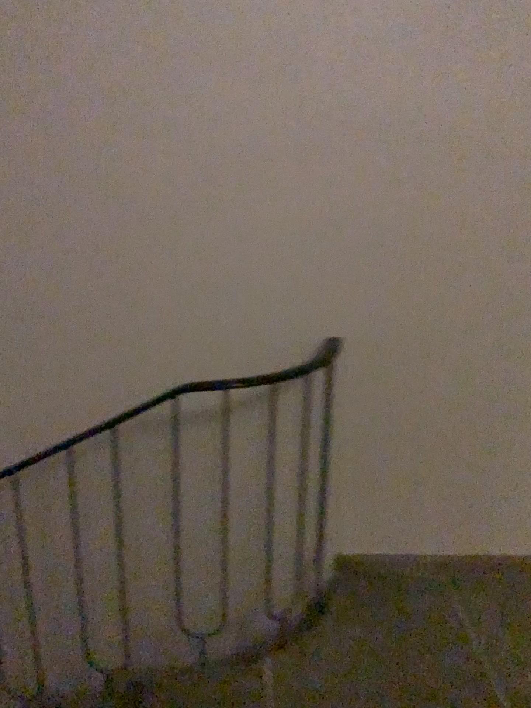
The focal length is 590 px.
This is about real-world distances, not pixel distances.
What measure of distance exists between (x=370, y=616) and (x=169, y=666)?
2.22ft

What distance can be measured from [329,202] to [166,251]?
54 centimetres

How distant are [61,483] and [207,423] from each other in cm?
58

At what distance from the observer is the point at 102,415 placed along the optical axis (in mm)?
2047

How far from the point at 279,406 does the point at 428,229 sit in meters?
0.77

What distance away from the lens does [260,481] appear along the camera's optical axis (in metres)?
2.13

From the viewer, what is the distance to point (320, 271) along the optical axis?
1905 mm

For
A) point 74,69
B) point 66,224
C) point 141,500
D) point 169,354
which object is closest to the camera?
point 74,69

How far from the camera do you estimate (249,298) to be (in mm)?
1930

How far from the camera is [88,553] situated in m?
2.20

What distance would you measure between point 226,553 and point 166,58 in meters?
1.69

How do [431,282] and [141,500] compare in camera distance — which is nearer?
[431,282]

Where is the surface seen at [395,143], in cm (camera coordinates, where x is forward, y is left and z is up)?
(179, -40, 61)

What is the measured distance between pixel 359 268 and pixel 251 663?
50.5 inches

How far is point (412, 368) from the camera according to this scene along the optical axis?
6.59 feet

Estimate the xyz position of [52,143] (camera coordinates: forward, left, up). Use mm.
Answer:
(1774, 637, 609)

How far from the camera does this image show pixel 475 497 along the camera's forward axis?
2.17 metres

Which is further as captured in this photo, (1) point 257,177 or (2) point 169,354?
(2) point 169,354

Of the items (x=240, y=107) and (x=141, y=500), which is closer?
(x=240, y=107)

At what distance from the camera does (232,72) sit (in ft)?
5.66

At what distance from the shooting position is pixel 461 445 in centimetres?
210

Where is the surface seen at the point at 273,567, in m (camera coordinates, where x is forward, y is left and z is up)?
(2.25, -0.04, -0.84)

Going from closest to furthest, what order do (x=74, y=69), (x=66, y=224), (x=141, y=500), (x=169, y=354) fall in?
(x=74, y=69) → (x=66, y=224) → (x=169, y=354) → (x=141, y=500)
